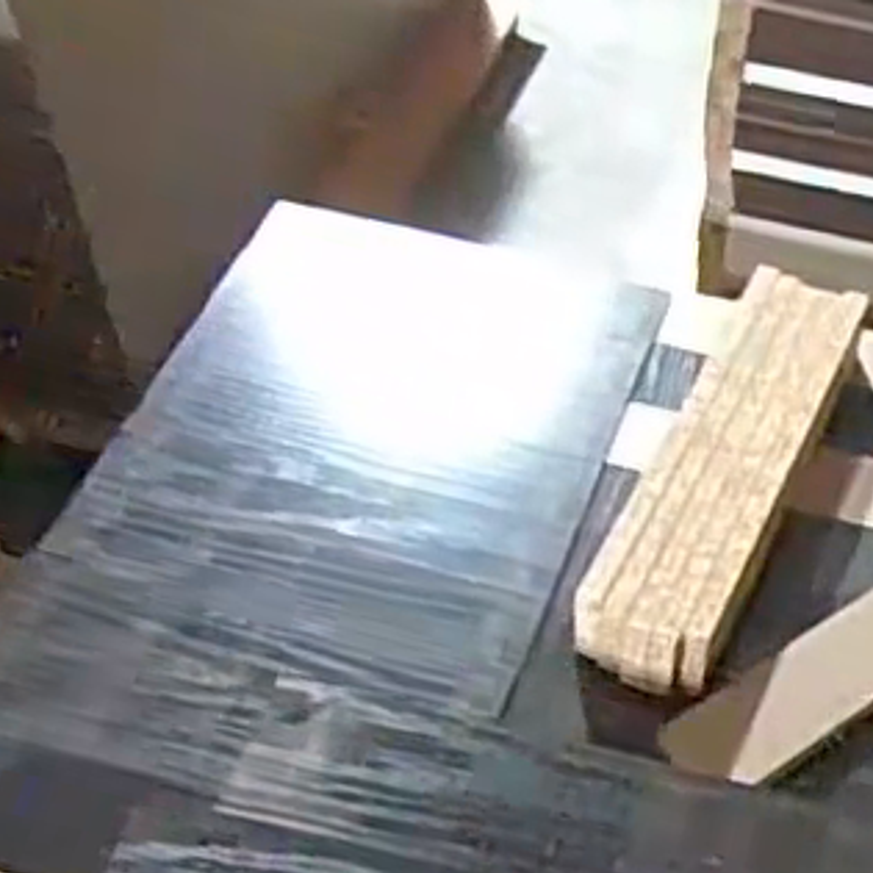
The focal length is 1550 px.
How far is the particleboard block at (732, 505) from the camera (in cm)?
93.5
